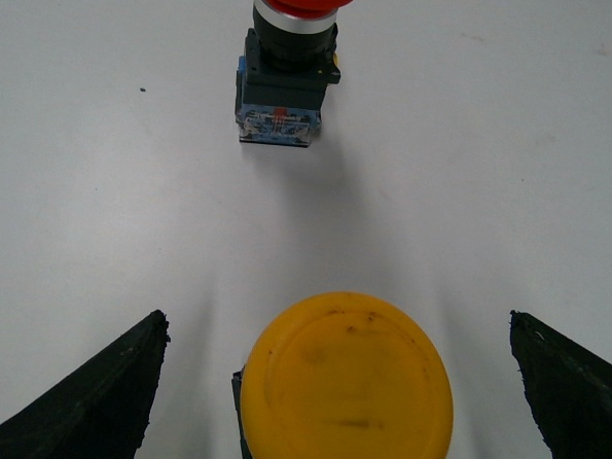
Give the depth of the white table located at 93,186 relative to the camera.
As far as I can tell, the white table located at 93,186 is 0.155 metres from the camera.
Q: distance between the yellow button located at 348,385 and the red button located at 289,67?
As the crow flies, the yellow button located at 348,385 to the red button located at 289,67 is 0.117 metres.
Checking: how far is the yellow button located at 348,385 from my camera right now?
As far as I can tell, the yellow button located at 348,385 is 0.068 metres from the camera.
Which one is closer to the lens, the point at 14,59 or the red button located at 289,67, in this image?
Of the red button located at 289,67 and the point at 14,59, the one nearer the lens is the red button located at 289,67.
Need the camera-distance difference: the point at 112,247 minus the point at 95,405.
Compared with the point at 95,405, the point at 112,247 is farther from the lens by 0.078 metres.
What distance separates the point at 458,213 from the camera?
The point at 458,213 lies at roughly 0.188 metres from the camera.
